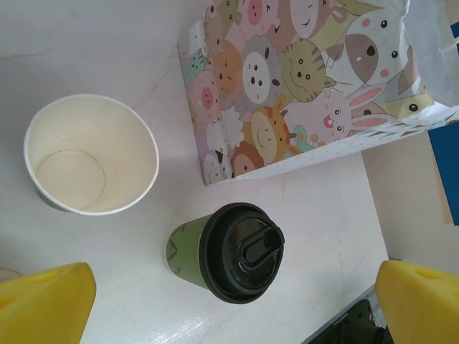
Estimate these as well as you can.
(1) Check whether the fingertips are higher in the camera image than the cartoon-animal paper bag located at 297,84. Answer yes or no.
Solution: No.
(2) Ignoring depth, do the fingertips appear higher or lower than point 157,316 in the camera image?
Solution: Higher.
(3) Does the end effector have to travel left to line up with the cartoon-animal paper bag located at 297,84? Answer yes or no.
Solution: No.
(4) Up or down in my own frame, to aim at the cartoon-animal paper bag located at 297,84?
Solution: Up.
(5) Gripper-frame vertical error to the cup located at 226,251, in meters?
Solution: 0.088 m down.
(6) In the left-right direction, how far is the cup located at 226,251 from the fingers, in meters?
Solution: 0.005 m left.
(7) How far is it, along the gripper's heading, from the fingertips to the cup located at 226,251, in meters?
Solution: ~0.112 m.
